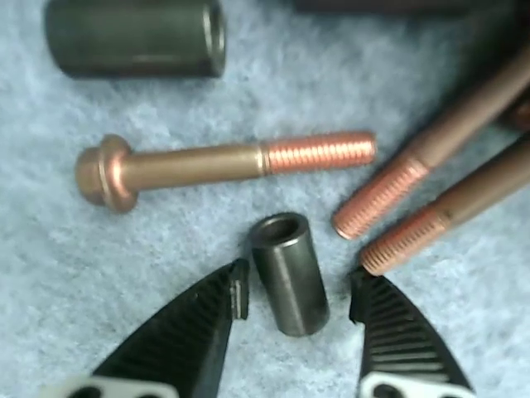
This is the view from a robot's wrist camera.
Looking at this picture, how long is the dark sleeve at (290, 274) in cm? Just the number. 3.8
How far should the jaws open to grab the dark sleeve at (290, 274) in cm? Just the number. 1.7
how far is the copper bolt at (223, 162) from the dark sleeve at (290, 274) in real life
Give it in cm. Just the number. 3.6
